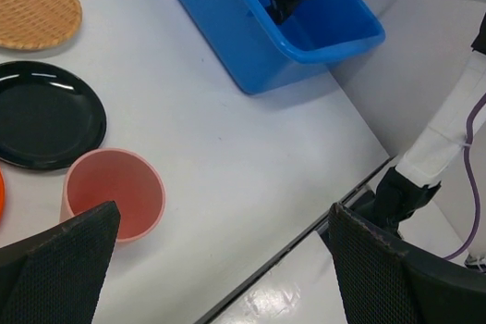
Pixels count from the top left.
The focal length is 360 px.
If the arm reached for the image centre instead of the pink cup, which way would it be off from the pink cup, right or left? Answer in JSON.
Answer:
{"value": "right"}
If you faced the camera, which of your ears, left or right, would be farther from the black plate located at (29, 112)? Answer in JSON.
Answer:
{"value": "left"}
Suppose the picture is rotated 270 degrees clockwise. Is the pink cup then in the top or bottom half? Answer in JSON.
Answer:
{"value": "bottom"}
